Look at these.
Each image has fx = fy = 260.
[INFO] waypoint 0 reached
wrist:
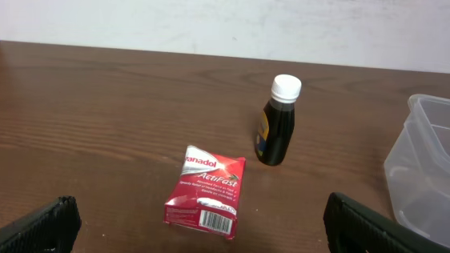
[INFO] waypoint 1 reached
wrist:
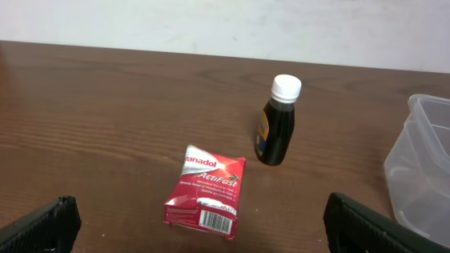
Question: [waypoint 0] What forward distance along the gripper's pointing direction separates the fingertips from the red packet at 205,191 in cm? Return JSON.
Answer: {"answer_cm": 12.1}

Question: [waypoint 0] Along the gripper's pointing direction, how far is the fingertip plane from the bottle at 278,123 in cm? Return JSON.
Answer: {"answer_cm": 18.5}

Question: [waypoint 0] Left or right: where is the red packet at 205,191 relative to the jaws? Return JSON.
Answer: {"answer": "right"}

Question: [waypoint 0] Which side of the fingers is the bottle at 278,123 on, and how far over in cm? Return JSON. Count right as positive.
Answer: {"right_cm": 9.2}

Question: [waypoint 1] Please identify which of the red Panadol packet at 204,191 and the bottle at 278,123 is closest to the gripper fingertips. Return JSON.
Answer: {"answer": "red Panadol packet"}

